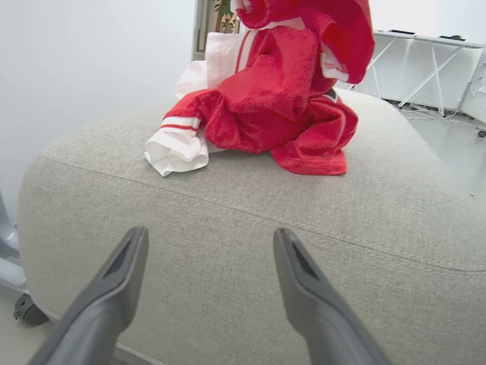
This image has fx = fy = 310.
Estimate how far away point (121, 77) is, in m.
0.888
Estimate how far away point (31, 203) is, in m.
0.368
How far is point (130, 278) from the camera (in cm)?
8.5
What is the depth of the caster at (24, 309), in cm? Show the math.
Real size ≈ 5.4 cm
Edges: (17, 301), (37, 325)
Apparent size = √((37 - 17)² + (325 - 301)²) = 31 px
Distance = focal length × real size / apparent size = 310 × 5.4 / 31 = 54.0 cm
